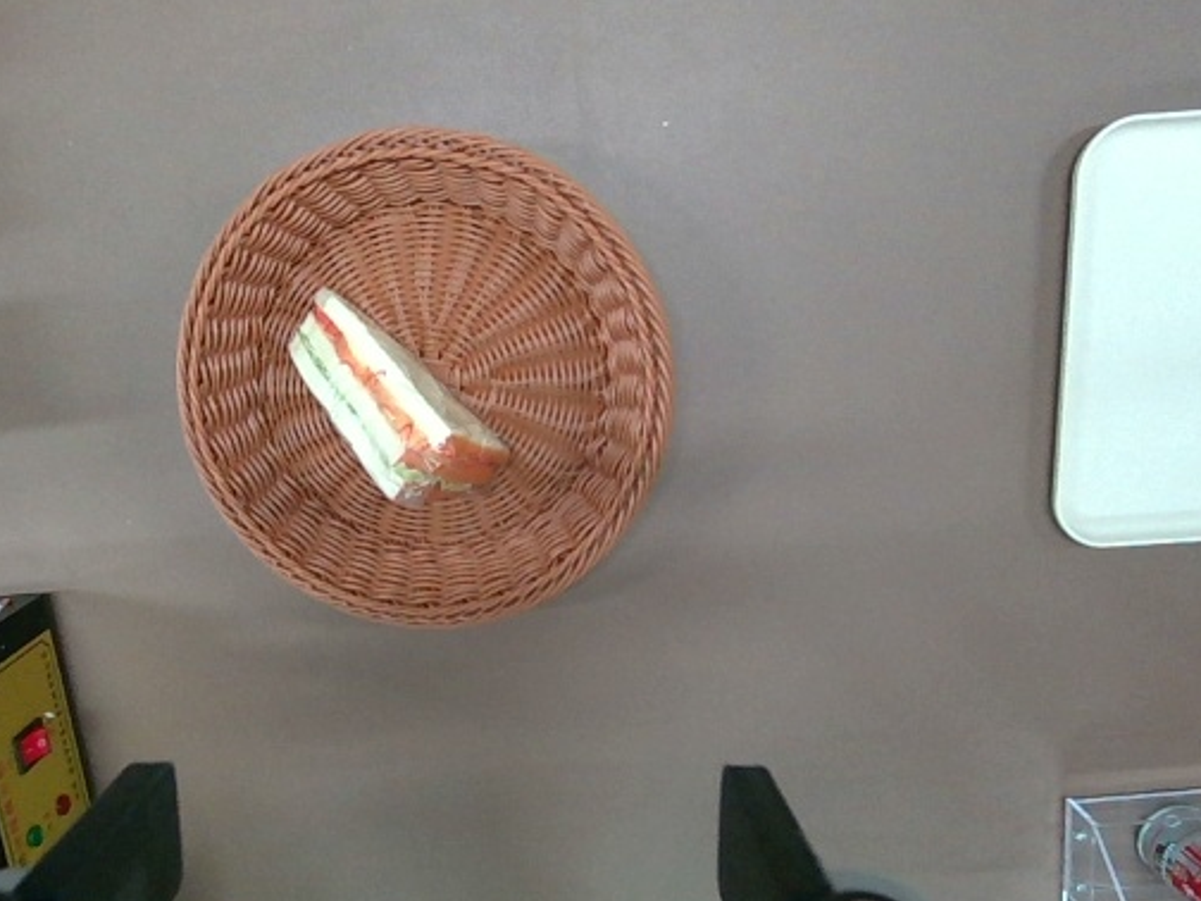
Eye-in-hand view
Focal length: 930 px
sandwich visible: Yep
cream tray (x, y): (x=1178, y=330)
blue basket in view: Nope
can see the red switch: Yep
